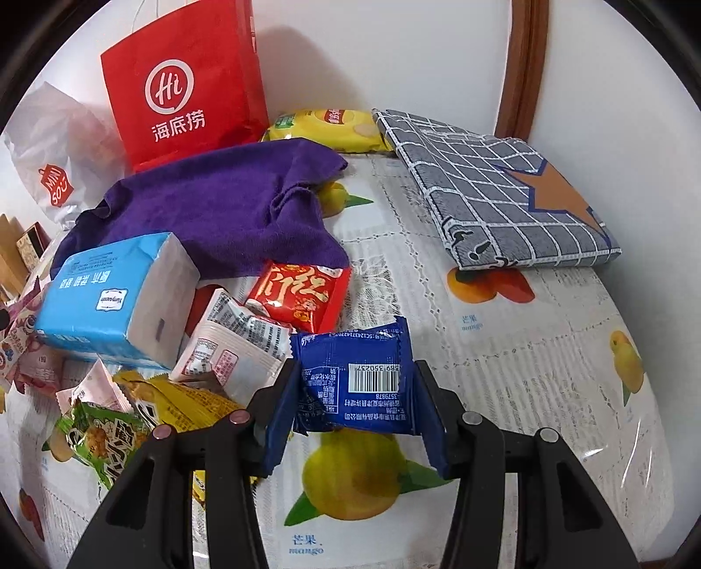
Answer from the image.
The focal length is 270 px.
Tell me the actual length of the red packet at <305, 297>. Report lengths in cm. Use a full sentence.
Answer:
The longest visible dimension of the red packet at <305, 297> is 5.9 centimetres.
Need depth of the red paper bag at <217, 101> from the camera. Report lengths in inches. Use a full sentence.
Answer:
The red paper bag at <217, 101> is at a depth of 9.5 inches.
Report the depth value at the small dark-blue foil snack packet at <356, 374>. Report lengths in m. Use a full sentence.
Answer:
Measured from the camera, the small dark-blue foil snack packet at <356, 374> is 0.103 metres away.
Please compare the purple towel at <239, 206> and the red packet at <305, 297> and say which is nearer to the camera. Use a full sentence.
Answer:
In the depth comparison of the purple towel at <239, 206> and the red packet at <305, 297>, the closer one is the red packet.
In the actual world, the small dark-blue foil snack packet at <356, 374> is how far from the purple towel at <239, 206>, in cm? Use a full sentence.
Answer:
The straight-line distance between the small dark-blue foil snack packet at <356, 374> and the purple towel at <239, 206> is 23.0 centimetres.
